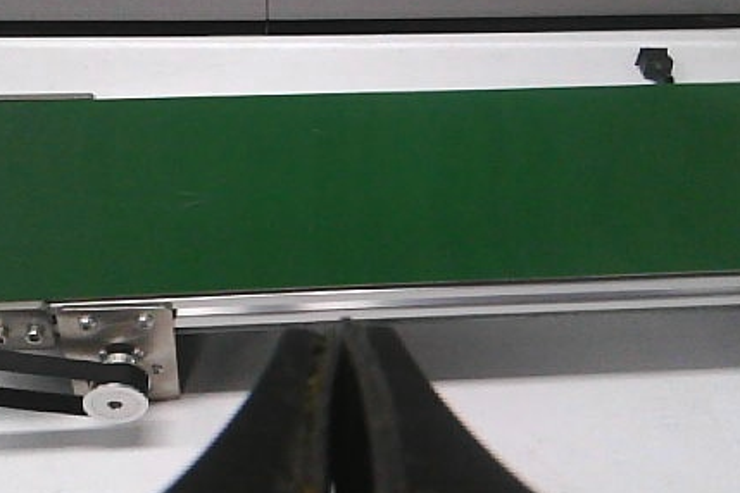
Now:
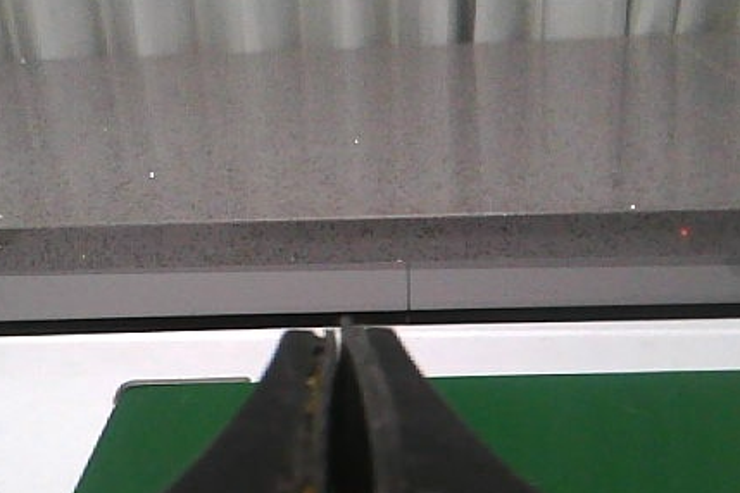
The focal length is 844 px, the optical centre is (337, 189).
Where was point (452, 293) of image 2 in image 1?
[313, 4]
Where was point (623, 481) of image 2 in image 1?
[461, 192]
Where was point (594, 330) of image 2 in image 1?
[450, 43]
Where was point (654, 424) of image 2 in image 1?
[496, 139]
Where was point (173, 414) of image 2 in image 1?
[14, 131]
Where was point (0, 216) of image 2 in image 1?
out of view
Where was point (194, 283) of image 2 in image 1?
out of view
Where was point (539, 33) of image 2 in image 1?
out of view
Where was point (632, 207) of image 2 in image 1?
out of view
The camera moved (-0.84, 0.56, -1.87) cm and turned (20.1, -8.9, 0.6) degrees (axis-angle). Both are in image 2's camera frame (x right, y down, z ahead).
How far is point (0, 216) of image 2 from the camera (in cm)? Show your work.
Same point in image 1: out of view, so can't triangulate
Estimated depth ≈ 69.5 cm
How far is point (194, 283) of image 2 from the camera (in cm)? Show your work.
Same point in image 1: out of view, so can't triangulate
Estimated depth ≈ 68.7 cm
